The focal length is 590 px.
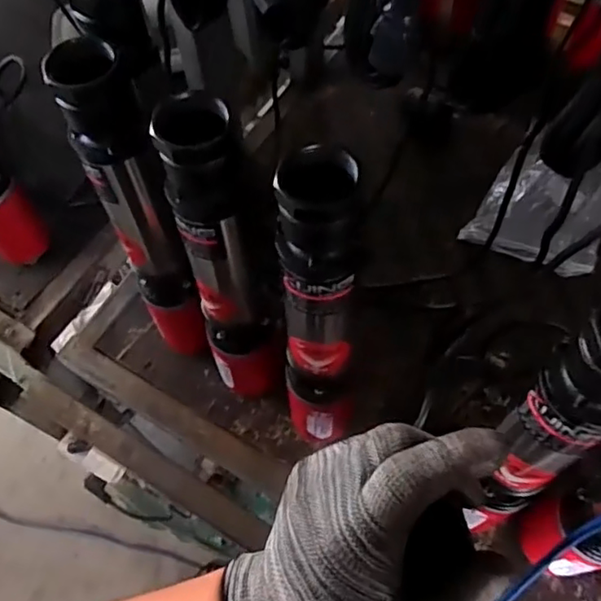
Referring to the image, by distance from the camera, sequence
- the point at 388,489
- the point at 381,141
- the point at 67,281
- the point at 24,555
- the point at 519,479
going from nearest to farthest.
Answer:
the point at 388,489 → the point at 519,479 → the point at 67,281 → the point at 381,141 → the point at 24,555

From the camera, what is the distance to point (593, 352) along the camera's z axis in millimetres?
315

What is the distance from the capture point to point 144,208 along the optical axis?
1.859 ft

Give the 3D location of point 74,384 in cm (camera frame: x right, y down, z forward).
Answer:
(-33.8, 12.6, 88.5)

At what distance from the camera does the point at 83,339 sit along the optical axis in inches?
31.73

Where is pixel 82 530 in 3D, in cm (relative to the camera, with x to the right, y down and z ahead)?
(-53.1, 56.0, 144.1)

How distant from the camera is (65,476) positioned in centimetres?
148.3

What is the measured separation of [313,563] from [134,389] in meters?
0.571

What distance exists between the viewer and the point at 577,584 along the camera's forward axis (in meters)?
0.647

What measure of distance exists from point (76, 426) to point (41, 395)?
2.65 inches

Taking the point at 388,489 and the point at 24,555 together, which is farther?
the point at 24,555

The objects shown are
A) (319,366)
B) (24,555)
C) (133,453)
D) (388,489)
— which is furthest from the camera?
(24,555)

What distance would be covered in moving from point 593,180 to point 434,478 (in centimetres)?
73.9

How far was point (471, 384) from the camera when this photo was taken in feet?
2.481

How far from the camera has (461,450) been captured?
249 mm

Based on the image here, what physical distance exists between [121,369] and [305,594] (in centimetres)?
58.0

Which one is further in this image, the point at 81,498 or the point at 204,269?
the point at 81,498

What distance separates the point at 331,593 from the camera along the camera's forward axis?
0.259 metres

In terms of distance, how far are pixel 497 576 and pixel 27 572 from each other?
1.436 metres

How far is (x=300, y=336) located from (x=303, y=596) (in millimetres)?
276

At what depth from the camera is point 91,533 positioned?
143.0cm

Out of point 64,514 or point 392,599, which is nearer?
point 392,599

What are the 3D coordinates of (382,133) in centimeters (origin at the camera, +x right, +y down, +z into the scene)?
(13.5, -27.6, 97.5)
